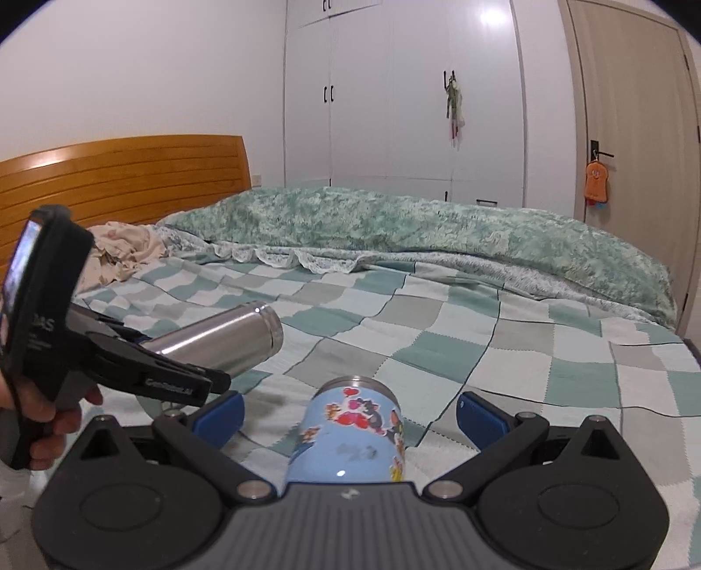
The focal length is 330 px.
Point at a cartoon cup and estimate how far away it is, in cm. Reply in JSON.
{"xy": [355, 432], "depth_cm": 19.7}
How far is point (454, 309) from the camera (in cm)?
53.8
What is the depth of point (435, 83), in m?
1.534
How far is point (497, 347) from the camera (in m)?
0.426
